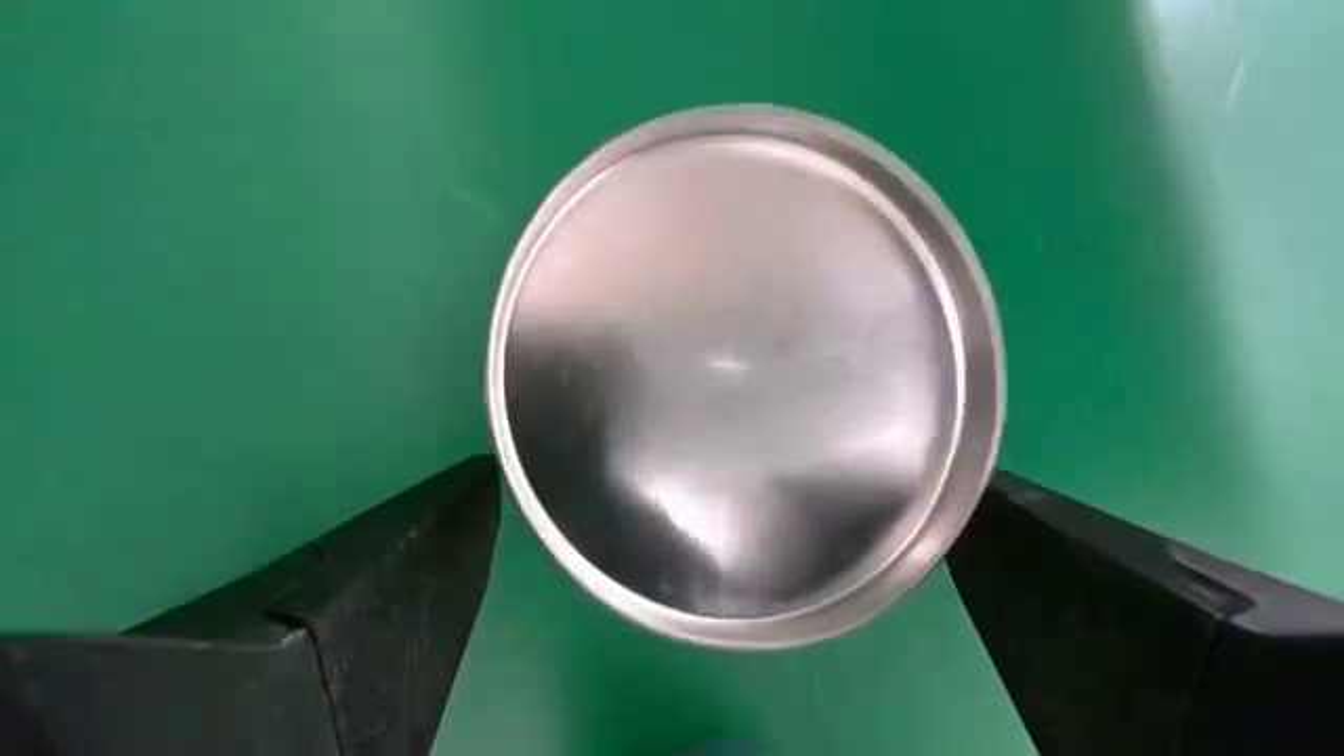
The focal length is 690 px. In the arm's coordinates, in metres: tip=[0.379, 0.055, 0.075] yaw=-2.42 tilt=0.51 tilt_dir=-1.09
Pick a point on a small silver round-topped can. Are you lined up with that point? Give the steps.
Small silver round-topped can: at (746, 400)
Where the gripper would land: (736, 490)
Gap right in the image ≈ -0.002 m
Gap up in the image ≈ 0.013 m
Image right, in the arm's axes = (cos(yaw), sin(yaw)) = (cos(-2.42), sin(-2.42)) = (-0.751, -0.661)
Image up, in the arm's axes = (-sin(yaw), cos(yaw)) = (0.661, -0.751)
Move = gap right × image right + gap up × image up = -0.002 × (-0.751, -0.661) + 0.013 × (0.661, -0.751) = (0.010, -0.008) m
Goal = tip + move = (0.379, 0.055) + (0.010, -0.008) = (0.389, 0.047) m
Distance to move = √(0.010² + (-0.008)²) = 0.013 m
Lined up (within 0.02 m)? 0.013 < 0.02, so yes
